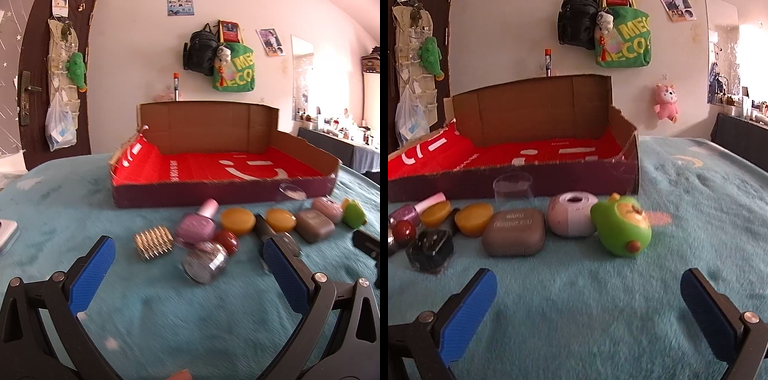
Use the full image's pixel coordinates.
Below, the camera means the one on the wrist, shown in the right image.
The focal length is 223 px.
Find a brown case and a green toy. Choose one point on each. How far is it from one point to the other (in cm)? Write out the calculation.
Brown case: pixel (514, 232), depth ≈ 15.4 cm
Green toy: pixel (621, 229), depth ≈ 14.1 cm
Gap in the image plane ≈ 7.5 cm
Depth gap = 15.4 − 14.1 = 1.3 cm
Distance = √(gap in the image plane² + depth gap²) = √(7.5² + 1.3²) = 7.6 cm
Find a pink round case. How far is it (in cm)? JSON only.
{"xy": [571, 219], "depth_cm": 16.6}
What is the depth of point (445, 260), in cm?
14.1
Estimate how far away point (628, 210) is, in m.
0.148
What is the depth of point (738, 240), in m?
0.159
